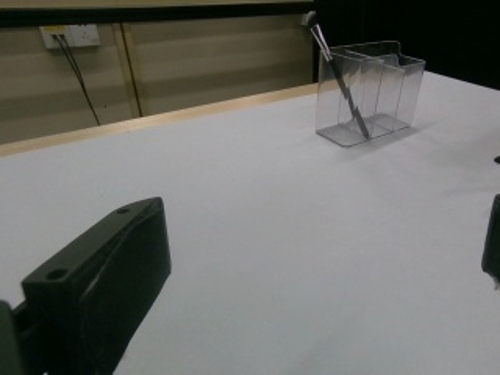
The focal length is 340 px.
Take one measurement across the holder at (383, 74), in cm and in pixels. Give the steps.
True span ≈ 12.1 cm
Edge pixels: (370, 42), (370, 138)
Apparent span = 138 - 42 = 96 px
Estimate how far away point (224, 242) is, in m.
0.255
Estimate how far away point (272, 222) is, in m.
0.278
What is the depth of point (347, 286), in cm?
22.3
